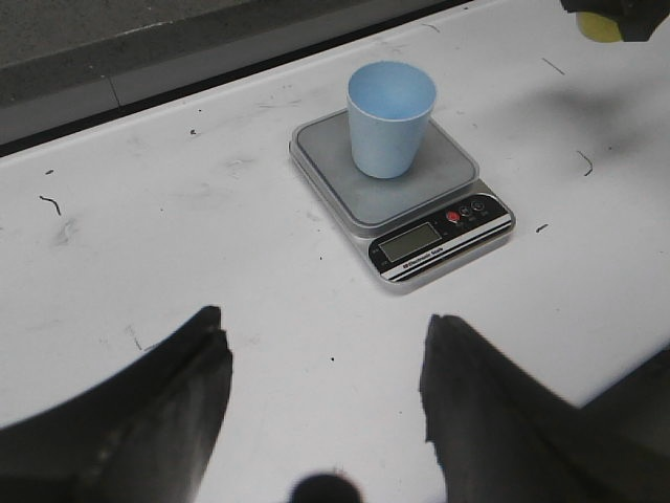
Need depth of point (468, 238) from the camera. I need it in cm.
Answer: 45.9 cm.
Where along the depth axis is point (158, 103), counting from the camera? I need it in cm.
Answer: 59.2 cm.
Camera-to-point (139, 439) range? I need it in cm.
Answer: 7.4 cm.
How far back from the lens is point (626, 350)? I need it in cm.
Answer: 41.9 cm.
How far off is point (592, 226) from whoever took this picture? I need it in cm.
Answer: 49.6 cm.
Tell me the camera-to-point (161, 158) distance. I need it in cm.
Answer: 53.9 cm.
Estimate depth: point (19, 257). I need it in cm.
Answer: 46.2 cm.
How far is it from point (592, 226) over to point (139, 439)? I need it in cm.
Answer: 50.4 cm.
